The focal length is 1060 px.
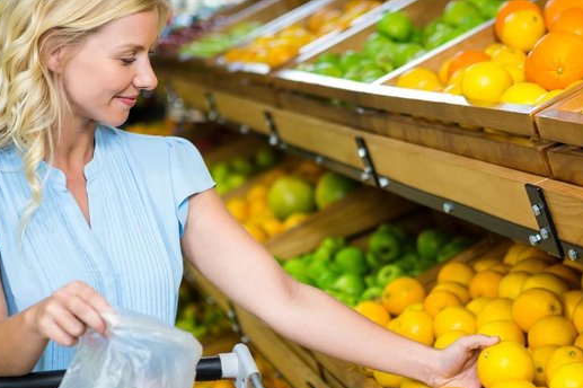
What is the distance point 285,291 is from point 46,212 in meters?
0.44

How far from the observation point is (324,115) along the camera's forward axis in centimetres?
277

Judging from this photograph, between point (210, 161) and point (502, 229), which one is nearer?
point (502, 229)

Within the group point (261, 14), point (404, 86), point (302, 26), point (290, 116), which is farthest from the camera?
point (261, 14)

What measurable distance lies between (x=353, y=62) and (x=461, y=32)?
1.18 feet

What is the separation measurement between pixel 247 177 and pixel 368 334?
105 inches

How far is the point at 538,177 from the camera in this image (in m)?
1.64

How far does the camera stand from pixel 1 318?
63.6 inches

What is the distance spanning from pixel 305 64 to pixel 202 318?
1.57 m

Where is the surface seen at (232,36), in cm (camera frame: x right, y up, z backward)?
(-26, 70, -477)

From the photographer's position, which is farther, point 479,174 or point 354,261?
point 354,261

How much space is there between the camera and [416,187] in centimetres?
217

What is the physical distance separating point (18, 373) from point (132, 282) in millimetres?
339

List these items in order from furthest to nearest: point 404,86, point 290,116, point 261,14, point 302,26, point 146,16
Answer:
point 261,14, point 302,26, point 290,116, point 404,86, point 146,16

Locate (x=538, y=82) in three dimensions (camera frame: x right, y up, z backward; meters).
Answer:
(0.47, 0.21, -2.04)

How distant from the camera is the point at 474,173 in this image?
183 cm

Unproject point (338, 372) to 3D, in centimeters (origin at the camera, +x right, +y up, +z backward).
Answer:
(10, -38, -224)

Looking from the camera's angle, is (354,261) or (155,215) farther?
(354,261)

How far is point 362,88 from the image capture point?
7.90 feet

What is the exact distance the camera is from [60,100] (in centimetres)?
182

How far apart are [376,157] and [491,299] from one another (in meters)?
0.41

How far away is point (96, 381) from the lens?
4.39ft

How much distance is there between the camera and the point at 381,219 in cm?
338
